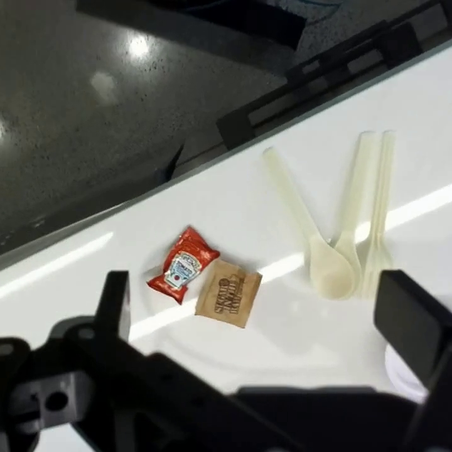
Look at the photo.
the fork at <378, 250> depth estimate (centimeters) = 40.0
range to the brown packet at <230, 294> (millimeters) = 420
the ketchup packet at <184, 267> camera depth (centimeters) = 41.5
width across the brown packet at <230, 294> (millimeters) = 47
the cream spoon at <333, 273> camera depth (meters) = 0.406
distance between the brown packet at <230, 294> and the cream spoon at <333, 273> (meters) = 0.093
